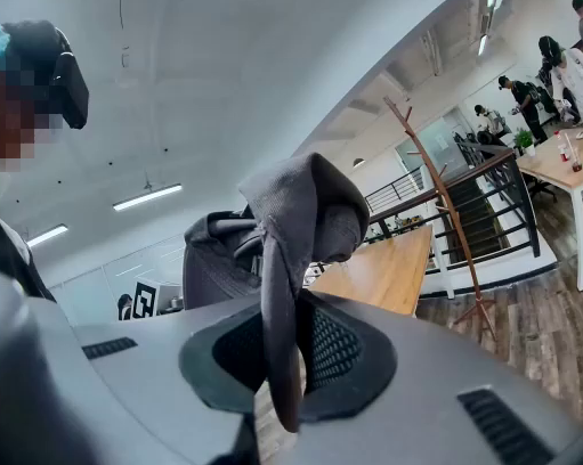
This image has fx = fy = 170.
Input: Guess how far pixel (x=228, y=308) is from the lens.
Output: 8.6 cm.
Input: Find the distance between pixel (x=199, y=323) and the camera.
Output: 7.1 cm.
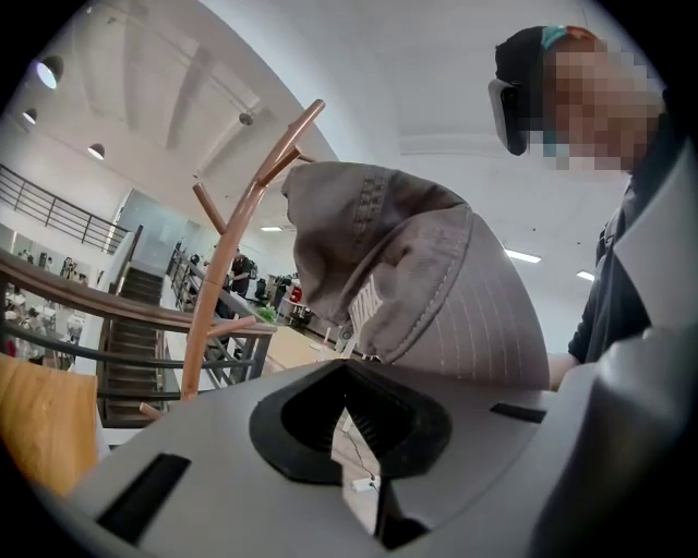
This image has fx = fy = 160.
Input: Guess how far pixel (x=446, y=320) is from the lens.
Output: 8.8 cm.
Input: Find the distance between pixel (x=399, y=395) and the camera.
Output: 6.3 cm.
